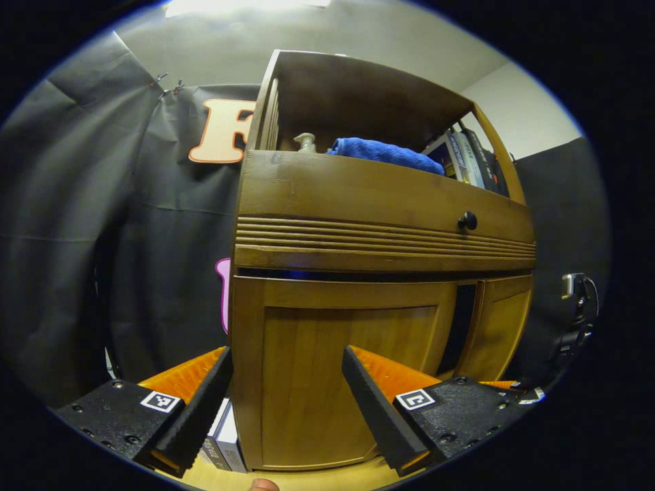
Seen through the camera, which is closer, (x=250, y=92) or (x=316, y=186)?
(x=316, y=186)

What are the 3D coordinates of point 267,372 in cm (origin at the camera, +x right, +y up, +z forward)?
(-5.9, -15.9, 19.6)

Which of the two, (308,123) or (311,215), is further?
(308,123)

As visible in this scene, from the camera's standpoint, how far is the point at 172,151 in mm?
475

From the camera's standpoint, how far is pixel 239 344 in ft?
0.62

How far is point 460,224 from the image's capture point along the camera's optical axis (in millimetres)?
248

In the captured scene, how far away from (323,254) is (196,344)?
522 millimetres

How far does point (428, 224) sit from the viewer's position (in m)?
0.24

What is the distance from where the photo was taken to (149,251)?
1.383 feet

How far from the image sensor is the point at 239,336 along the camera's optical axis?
0.19 m

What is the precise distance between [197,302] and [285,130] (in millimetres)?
663

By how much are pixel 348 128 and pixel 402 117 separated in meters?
0.18

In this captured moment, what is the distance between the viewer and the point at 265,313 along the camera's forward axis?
199mm

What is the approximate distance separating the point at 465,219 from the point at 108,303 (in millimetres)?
715

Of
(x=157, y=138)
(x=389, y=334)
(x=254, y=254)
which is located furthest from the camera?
(x=157, y=138)

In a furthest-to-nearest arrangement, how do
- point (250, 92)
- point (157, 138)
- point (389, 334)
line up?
point (250, 92), point (157, 138), point (389, 334)

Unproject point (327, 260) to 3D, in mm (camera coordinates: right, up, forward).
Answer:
(0, -16, 206)

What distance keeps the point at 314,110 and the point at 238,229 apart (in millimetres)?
563

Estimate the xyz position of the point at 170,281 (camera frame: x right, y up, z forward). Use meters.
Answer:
(-0.400, -0.106, 0.449)

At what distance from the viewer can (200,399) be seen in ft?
0.21

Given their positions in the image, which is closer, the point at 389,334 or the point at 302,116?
the point at 389,334

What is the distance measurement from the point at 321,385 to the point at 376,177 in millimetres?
279

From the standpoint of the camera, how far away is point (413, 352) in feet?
0.77
